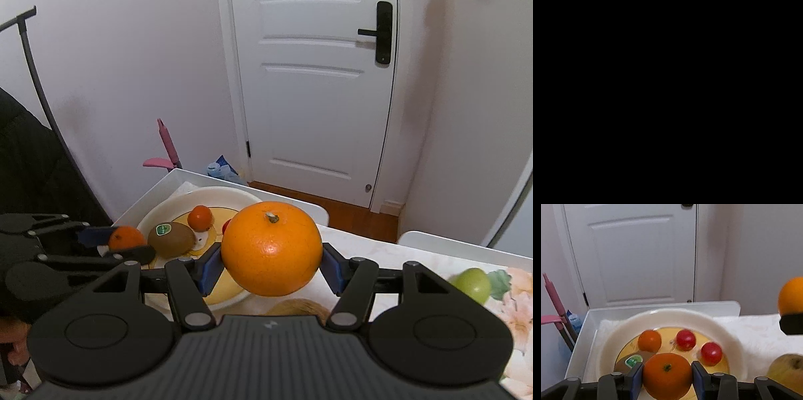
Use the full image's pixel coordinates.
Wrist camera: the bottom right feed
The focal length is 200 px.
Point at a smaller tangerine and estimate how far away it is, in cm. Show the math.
Pixel: (649, 340)
Edge pixels: (638, 338), (661, 343)
Size in the image = √((661 - 638)² + (343 - 338)²) = 24 px
Physical size ≈ 3.5 cm
Distance from the camera = focal length × physical size / size in the image = 200 × 3.5 / 24 = 29.2 cm
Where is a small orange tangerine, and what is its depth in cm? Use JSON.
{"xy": [667, 377], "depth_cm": 12.6}
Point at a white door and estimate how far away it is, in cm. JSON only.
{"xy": [631, 222], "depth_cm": 101.7}
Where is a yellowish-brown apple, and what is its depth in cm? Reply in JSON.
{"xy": [792, 374], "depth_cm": 19.5}
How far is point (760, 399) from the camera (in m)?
0.078
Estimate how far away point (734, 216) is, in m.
0.933
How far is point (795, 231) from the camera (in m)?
0.480
